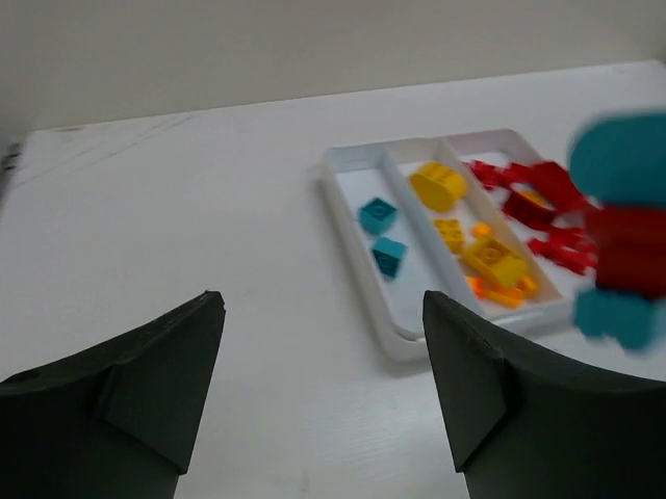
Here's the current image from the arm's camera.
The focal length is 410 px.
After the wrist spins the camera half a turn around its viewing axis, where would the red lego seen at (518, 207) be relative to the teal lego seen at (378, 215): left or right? left
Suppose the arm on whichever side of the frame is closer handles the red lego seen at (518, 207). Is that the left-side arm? no
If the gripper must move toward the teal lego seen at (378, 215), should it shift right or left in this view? right
